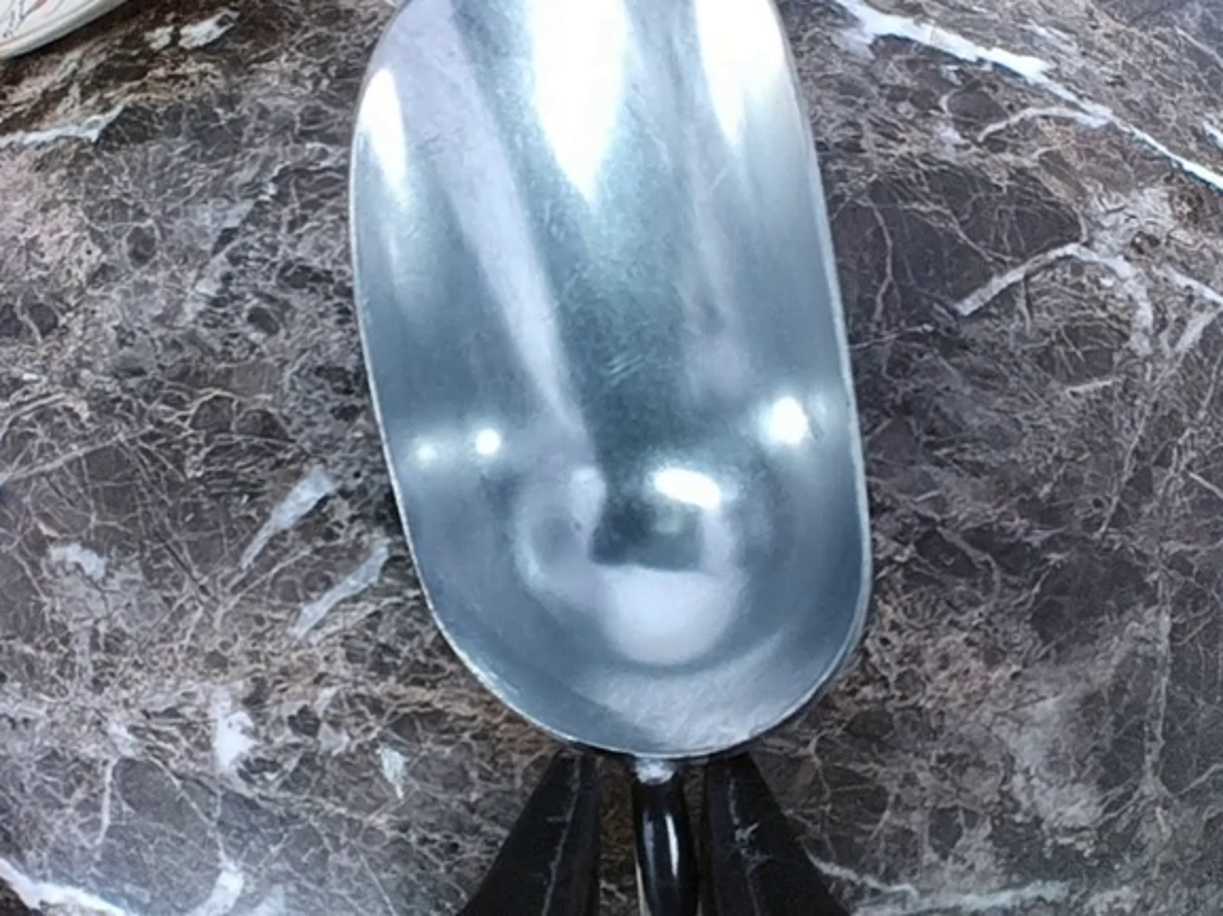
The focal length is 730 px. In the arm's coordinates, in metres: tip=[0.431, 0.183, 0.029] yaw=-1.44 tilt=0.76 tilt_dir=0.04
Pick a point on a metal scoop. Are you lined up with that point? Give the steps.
Metal scoop: at (586, 100)
Going straight down, the gripper lands at: (650, 776)
Offset right in the image ≈ -0.012 m
Offset up in the image ≈ 0.086 m
Image right, in the arm's axes = (cos(yaw), sin(yaw)) = (cos(-1.44), sin(-1.44)) = (0.130, -0.991)
Image up, in the arm's axes = (-sin(yaw), cos(yaw)) = (0.991, 0.130)
Move = offset right × image right + offset up × image up = -0.012 × (0.130, -0.991) + 0.086 × (0.991, 0.130) = (0.084, 0.023) m
Target = tip + move = (0.431, 0.183) + (0.084, 0.023) = (0.515, 0.206) m
Distance to move = √(0.084² + 0.023²) = 0.087 m
Lined up (within 0.02 m)? 0.087 ≥ 0.02, so no
